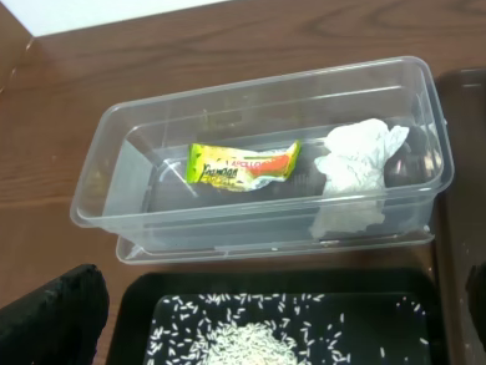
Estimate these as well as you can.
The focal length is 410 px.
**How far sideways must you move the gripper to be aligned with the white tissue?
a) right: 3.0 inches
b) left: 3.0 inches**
a) right: 3.0 inches

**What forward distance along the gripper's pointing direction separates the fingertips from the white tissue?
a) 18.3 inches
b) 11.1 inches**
b) 11.1 inches

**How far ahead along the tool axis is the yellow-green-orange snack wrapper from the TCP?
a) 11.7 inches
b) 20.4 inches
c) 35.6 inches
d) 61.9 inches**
a) 11.7 inches

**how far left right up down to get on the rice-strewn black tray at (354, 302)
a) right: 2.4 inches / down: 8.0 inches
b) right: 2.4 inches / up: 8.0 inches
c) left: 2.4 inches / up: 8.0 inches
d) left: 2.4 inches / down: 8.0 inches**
a) right: 2.4 inches / down: 8.0 inches

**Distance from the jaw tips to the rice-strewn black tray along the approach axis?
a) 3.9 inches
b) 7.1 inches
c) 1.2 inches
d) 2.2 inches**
b) 7.1 inches

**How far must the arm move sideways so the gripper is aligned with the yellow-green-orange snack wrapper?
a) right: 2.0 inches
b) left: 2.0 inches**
b) left: 2.0 inches

